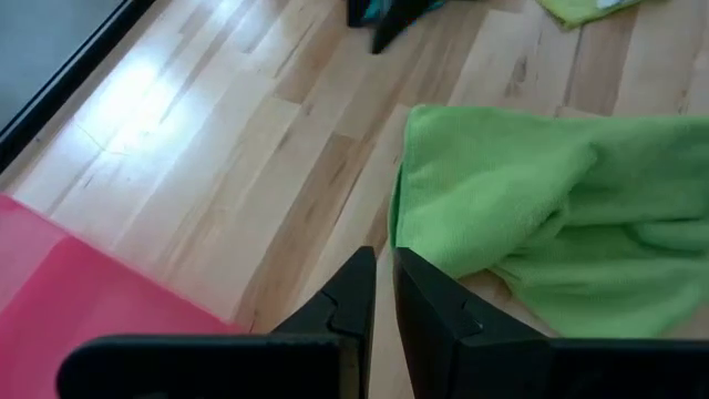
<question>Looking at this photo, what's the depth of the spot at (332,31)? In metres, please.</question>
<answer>~0.391 m.</answer>
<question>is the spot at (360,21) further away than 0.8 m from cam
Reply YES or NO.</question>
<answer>NO.</answer>
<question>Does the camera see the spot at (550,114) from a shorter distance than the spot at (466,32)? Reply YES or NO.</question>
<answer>YES.</answer>
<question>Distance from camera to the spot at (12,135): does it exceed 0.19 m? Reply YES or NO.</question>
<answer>YES.</answer>
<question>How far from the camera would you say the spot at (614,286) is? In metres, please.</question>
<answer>~0.228 m.</answer>
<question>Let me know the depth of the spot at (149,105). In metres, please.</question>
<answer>~0.384 m.</answer>
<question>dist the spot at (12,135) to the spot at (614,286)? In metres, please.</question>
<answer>~0.565 m.</answer>
